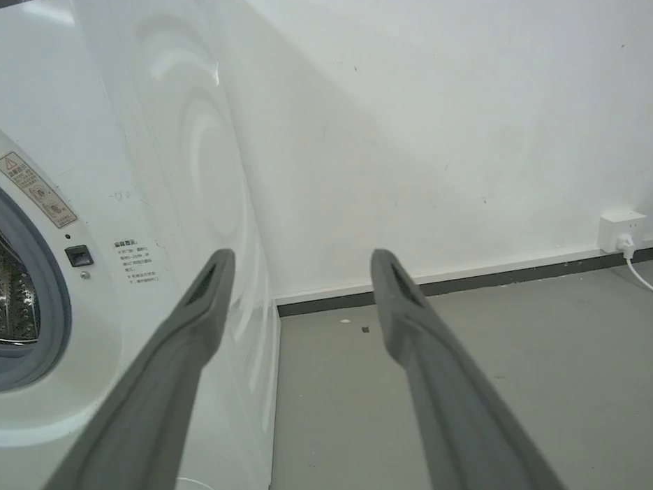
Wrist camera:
[request] Determine whether pixel (322, 80) is positioned farther from the camera than the socket at pixel (618, 229).
[reply] No
[request] how far away is pixel (313, 475) from the camera in this shot
[reply] 58.3 centimetres
[request] Between the socket at pixel (618, 229) and pixel (313, 475), what's the distance?
[reply] 90.9 centimetres
[request] Tell which is farther away: pixel (330, 447) or pixel (334, 300).
[reply] Pixel (334, 300)
[request] How far is pixel (428, 89) from me, looking through this camera?
[reply] 75.4 centimetres
[request] Give me the range from the camera to pixel (370, 140).
[reply] 78.9 centimetres
